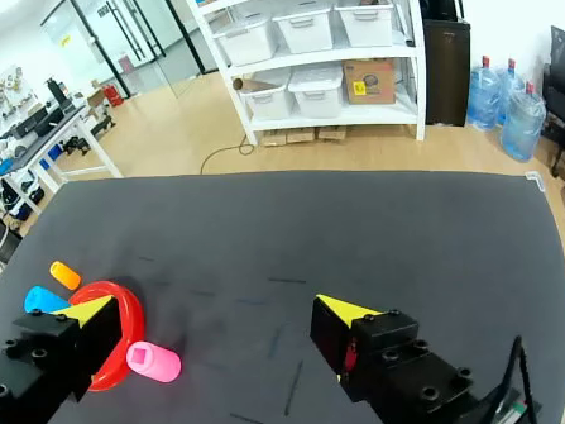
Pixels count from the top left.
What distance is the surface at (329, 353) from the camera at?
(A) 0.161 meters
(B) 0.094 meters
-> B
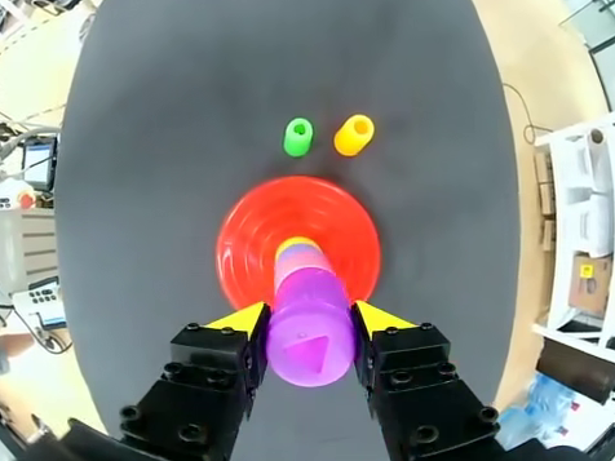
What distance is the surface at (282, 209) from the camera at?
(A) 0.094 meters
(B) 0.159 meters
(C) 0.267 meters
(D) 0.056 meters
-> C
